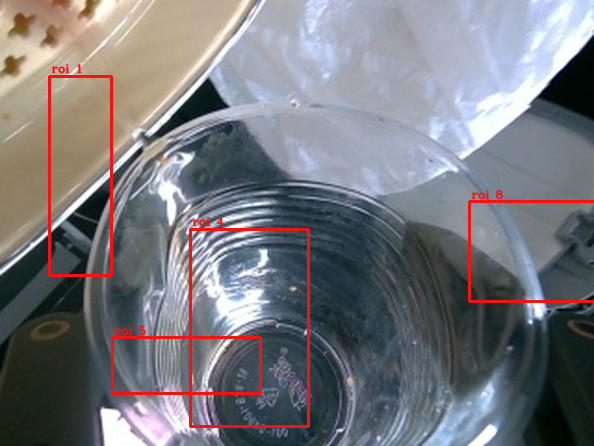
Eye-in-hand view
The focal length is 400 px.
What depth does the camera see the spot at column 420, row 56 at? 20.5 cm
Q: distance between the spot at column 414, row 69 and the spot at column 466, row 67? 2.4 cm
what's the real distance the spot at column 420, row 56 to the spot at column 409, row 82 1.3 cm
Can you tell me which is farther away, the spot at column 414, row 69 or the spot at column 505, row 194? the spot at column 505, row 194
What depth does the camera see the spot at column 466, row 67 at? 20.2 cm
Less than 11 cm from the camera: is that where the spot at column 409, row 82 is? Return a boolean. false
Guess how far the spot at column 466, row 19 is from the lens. 19.5 cm
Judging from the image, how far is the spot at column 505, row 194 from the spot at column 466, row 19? 24.7 cm
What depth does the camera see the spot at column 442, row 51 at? 20.1 cm
